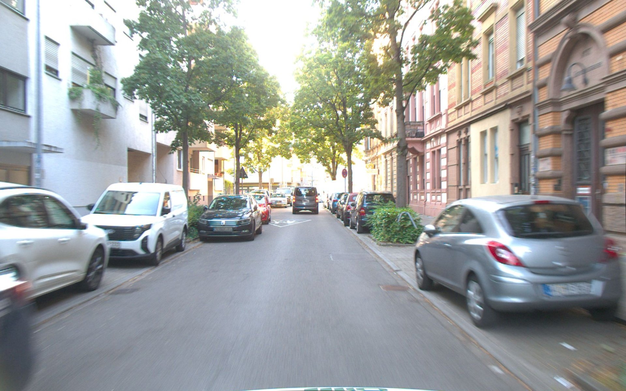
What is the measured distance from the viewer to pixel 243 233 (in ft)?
56.0

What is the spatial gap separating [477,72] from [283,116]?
32.6m

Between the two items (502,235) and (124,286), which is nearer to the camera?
(502,235)

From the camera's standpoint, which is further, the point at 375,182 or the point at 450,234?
the point at 375,182

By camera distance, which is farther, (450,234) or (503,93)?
(503,93)

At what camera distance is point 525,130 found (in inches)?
660

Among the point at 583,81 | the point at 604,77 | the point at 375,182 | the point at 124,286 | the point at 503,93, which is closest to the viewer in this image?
the point at 124,286

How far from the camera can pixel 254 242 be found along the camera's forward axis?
17.2 meters

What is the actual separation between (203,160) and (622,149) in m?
35.2

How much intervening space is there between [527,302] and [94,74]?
63.3 feet

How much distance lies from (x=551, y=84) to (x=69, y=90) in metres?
15.5

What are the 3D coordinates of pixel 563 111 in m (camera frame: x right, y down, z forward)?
(6.65, -2.10, 14.28)

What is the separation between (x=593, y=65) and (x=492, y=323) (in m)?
9.38

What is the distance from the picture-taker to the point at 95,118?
66.1 feet

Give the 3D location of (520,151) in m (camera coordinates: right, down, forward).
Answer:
(6.59, -1.27, 17.12)

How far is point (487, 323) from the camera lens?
19.6ft

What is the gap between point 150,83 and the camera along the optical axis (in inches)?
680

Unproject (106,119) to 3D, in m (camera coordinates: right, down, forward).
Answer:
(-8.30, -2.72, 20.62)

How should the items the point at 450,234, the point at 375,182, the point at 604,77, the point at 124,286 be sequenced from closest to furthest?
the point at 450,234, the point at 124,286, the point at 604,77, the point at 375,182

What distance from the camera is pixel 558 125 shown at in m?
14.4

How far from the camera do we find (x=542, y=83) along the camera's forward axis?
14.8 meters

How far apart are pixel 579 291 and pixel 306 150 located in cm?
4780

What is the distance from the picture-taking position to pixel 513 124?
56.3 feet
